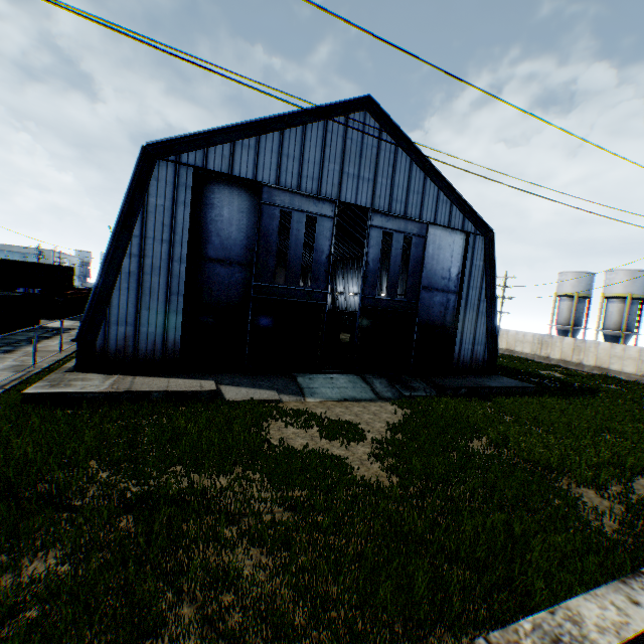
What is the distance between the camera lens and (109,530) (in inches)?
254

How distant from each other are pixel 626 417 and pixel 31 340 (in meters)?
38.2

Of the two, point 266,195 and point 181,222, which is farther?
point 266,195

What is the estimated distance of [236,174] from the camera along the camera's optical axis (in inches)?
677

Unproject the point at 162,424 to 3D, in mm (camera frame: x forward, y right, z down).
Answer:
(11156, -5526, 3539)

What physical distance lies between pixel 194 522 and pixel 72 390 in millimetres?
9057

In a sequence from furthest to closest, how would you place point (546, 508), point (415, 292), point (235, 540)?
point (415, 292) > point (546, 508) > point (235, 540)

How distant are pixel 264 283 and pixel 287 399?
660 cm

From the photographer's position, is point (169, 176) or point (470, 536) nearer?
point (470, 536)

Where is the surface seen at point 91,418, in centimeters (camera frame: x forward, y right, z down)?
(1111, -797, 332)

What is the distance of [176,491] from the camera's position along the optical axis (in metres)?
7.59

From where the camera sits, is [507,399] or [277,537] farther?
[507,399]

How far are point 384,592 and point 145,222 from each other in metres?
17.1

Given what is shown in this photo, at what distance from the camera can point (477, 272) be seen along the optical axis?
960 inches

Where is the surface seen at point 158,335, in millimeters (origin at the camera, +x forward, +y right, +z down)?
(16531, -8395, 697)

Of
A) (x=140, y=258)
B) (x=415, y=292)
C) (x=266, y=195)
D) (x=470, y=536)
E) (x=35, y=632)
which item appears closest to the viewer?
(x=35, y=632)

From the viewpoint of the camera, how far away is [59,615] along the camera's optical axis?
4.55 meters

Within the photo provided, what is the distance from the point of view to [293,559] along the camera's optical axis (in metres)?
6.23

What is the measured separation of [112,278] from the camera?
1552 cm

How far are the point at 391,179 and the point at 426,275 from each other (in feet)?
22.2

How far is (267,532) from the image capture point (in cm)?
702

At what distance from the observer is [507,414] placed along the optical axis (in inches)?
663

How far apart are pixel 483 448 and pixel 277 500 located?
343 inches
